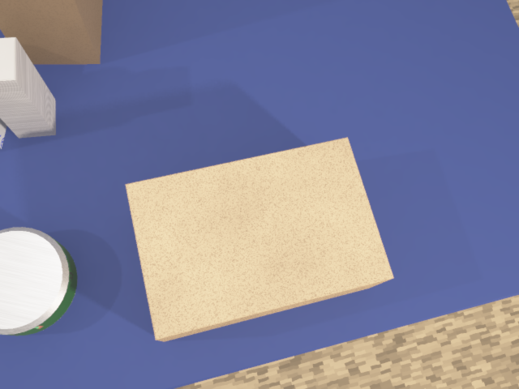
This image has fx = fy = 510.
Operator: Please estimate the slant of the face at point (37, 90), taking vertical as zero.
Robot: 0°
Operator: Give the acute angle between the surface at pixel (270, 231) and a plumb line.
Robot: 90°
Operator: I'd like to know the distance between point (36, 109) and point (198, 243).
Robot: 0.18 m
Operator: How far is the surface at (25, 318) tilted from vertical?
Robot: 90°
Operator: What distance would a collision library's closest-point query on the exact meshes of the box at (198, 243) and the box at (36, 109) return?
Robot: 0.10 m
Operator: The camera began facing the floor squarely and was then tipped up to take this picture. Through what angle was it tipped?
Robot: 18°
